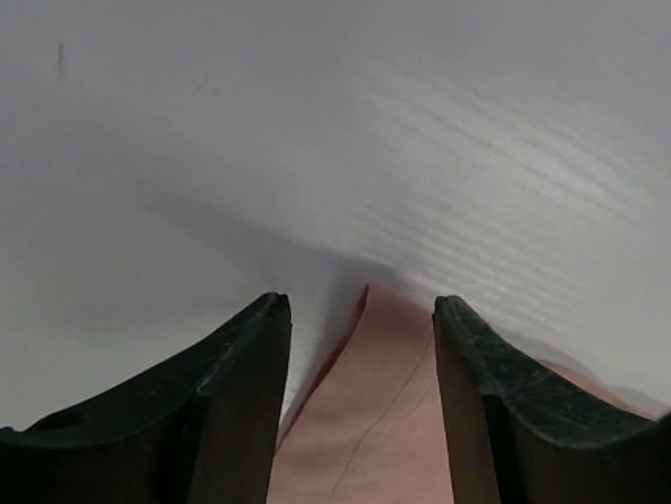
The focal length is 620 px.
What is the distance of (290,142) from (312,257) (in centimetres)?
2.9

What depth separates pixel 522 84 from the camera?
0.494 ft

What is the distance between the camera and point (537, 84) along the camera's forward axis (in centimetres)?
15.1

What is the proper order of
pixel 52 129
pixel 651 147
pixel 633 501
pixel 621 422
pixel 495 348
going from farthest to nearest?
pixel 651 147, pixel 52 129, pixel 495 348, pixel 621 422, pixel 633 501

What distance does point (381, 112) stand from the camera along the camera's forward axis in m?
0.148

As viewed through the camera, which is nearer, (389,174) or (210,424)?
(210,424)

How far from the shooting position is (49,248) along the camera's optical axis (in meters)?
0.146

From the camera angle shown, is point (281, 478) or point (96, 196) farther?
point (281, 478)

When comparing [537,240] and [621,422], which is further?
[537,240]

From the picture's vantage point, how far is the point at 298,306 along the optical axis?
15.7cm

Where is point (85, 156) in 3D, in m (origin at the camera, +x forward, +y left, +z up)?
(0.142, 0.056, 0.021)

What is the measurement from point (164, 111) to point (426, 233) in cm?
6.9

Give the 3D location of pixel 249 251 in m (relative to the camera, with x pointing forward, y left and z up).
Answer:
(0.152, 0.021, 0.000)

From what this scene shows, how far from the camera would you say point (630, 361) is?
176 millimetres

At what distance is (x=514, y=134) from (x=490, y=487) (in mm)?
102

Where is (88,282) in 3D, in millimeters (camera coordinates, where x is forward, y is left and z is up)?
(149, 57, -7)

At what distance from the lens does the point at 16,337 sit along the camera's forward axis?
150 mm

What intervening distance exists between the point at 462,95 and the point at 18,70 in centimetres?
10.0

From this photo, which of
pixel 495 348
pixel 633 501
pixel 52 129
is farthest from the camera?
pixel 52 129

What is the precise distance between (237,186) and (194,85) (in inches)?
0.97

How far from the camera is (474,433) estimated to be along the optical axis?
0.088m

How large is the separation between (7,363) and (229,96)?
0.268ft

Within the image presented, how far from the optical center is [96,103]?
13.9cm
